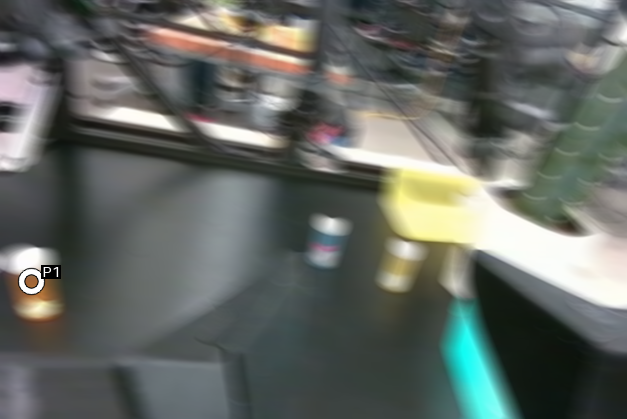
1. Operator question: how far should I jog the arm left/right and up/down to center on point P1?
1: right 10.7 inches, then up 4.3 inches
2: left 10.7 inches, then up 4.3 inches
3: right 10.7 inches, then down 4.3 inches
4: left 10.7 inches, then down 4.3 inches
4
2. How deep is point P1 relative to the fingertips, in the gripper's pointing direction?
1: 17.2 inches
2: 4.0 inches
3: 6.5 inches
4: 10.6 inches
3
